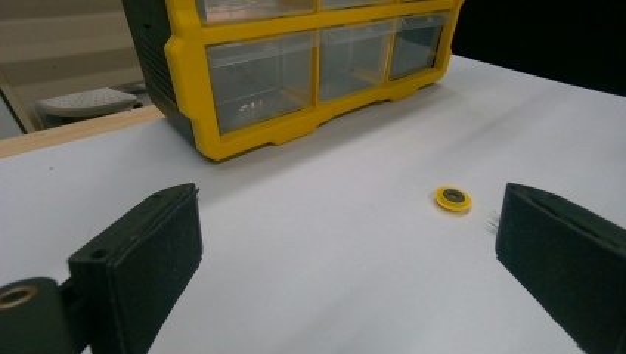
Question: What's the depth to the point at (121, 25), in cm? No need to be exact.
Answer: 109 cm.

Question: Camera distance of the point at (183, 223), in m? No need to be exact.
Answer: 0.08 m.

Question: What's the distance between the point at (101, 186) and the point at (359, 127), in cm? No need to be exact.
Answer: 27 cm.

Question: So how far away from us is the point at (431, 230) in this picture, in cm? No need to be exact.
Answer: 24 cm.

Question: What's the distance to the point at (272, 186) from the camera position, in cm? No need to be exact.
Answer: 28 cm.

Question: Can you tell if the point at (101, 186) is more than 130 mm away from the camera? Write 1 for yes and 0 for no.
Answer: 1

